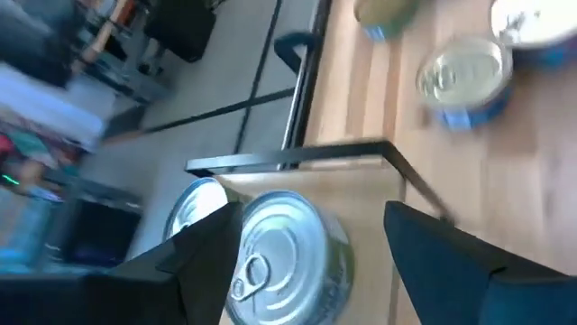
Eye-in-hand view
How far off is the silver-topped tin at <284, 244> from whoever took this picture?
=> approx. 0.17 m
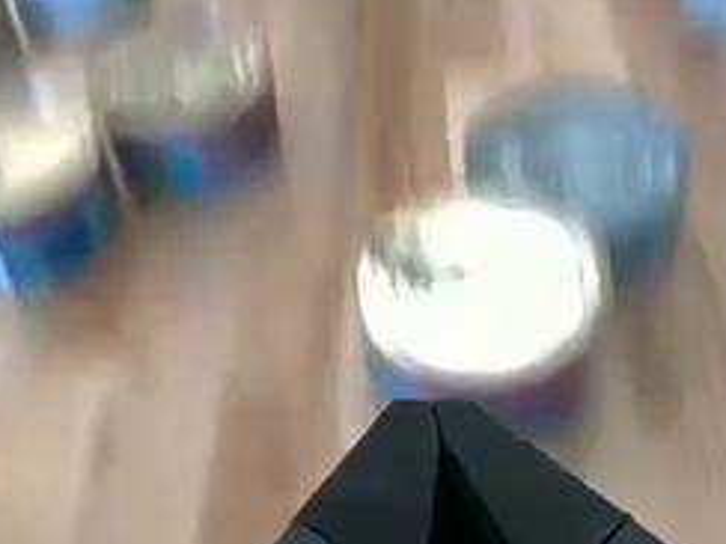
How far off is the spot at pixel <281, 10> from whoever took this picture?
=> approx. 0.55 m
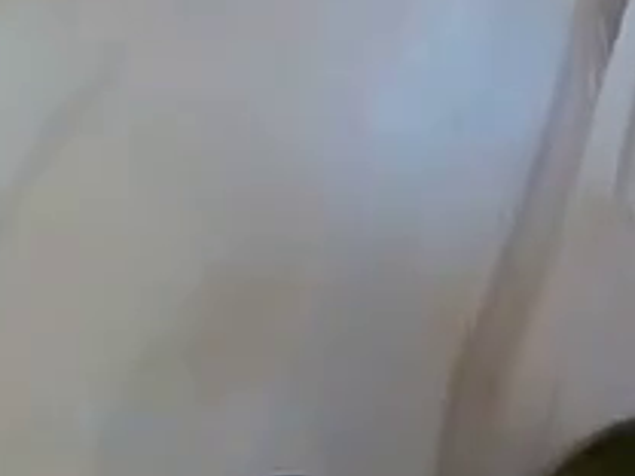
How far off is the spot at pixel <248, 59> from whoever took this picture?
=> approx. 0.19 m
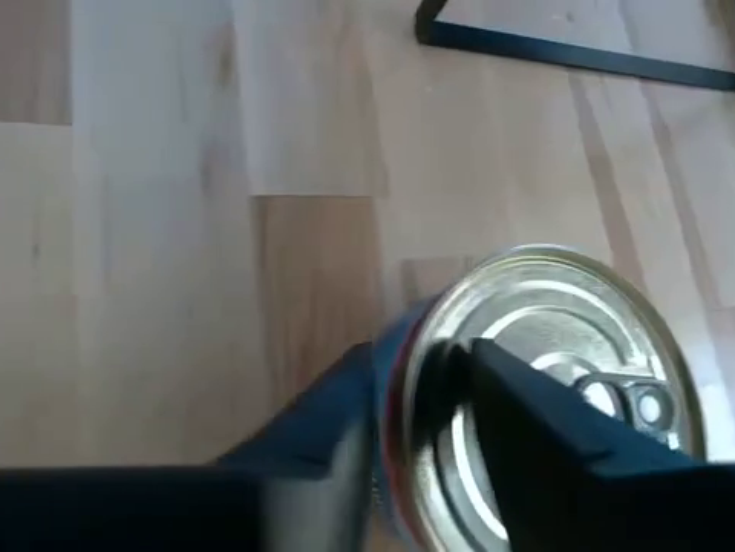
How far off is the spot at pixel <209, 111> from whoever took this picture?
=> approx. 0.14 m
